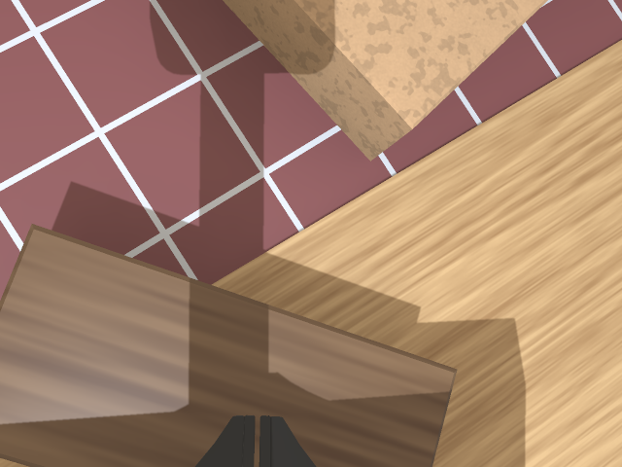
(1) Question for the scene: gripper goes 20 centimetres ahead in its facing direction — is the point at (254, 6) still beyond it? True or false?
Solution: false
(2) Left/right offset of the point at (579, 347) with respect to the end effector?
Solution: right: 9.8 centimetres
(3) Is the point at (254, 6) within 2 centimetres of the gripper's line of approach? True or false?
Solution: false
(4) how much to nudge the hand left or right for the block at (179, 372)
Solution: left: 1.7 centimetres
